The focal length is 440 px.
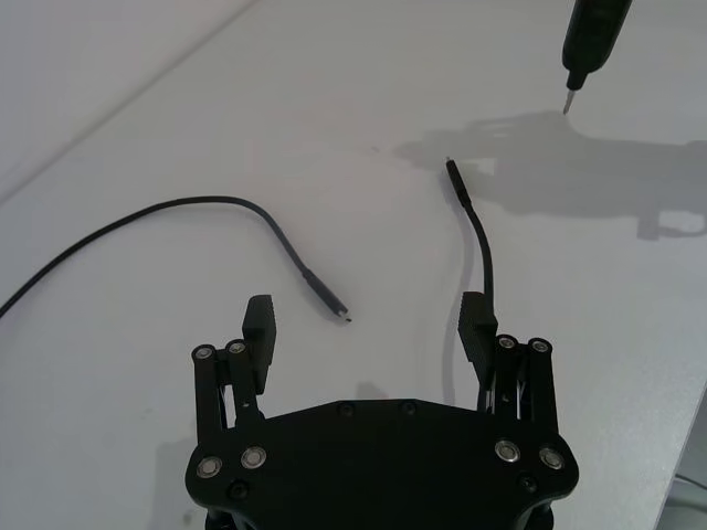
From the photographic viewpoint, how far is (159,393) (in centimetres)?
24.7

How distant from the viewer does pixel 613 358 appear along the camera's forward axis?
221 millimetres

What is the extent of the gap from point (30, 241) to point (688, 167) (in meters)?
0.471

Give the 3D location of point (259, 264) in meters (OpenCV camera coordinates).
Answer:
(-0.062, -0.002, 0.287)

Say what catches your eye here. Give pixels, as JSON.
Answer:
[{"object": "data cable", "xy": [238, 201]}]

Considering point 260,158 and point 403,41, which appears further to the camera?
point 403,41

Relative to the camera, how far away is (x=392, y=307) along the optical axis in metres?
0.256

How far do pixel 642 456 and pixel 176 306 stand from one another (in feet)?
0.872

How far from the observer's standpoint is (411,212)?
0.291 m

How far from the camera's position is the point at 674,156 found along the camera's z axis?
285 millimetres

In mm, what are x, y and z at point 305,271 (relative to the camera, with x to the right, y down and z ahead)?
(-29, 3, 272)

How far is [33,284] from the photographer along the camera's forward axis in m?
0.307

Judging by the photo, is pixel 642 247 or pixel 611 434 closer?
pixel 611 434

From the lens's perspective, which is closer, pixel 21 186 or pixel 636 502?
pixel 636 502

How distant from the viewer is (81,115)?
405 mm

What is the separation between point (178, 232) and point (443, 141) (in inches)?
8.06

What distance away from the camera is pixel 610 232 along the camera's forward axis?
10.27 inches

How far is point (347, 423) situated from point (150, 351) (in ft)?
0.651
